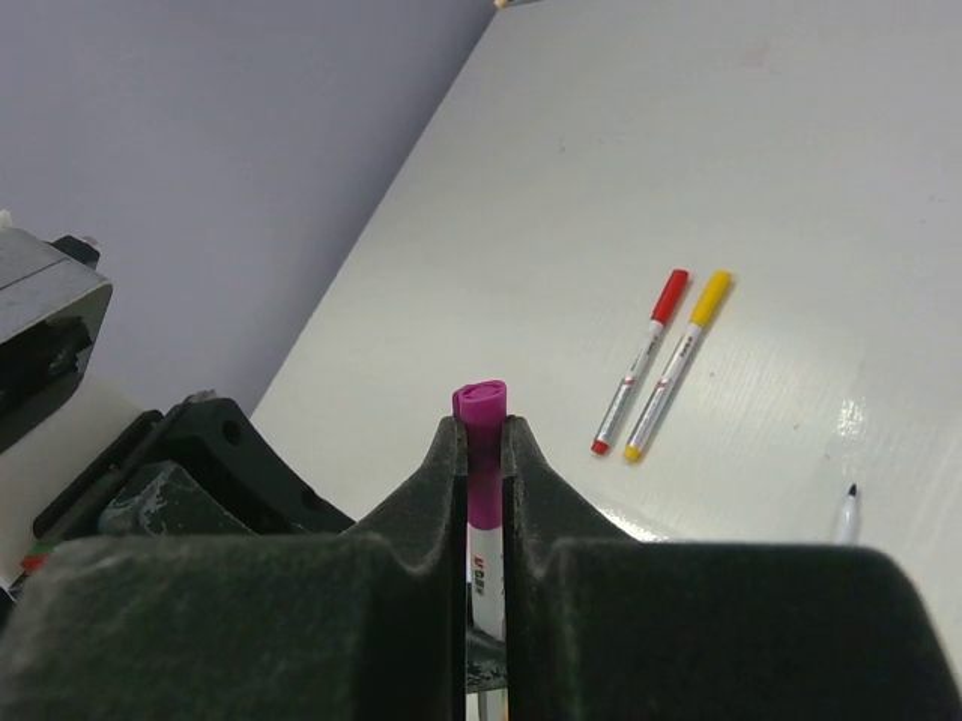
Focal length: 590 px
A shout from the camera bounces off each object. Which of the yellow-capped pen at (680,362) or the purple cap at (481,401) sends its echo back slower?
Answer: the yellow-capped pen
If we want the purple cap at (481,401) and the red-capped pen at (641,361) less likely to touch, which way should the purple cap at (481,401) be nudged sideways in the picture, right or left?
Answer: left
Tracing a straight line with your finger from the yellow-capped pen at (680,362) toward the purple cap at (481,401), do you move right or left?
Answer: left
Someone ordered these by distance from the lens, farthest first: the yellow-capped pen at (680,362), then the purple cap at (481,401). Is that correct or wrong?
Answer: correct
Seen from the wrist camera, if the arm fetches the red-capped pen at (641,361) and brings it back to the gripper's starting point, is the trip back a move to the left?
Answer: yes
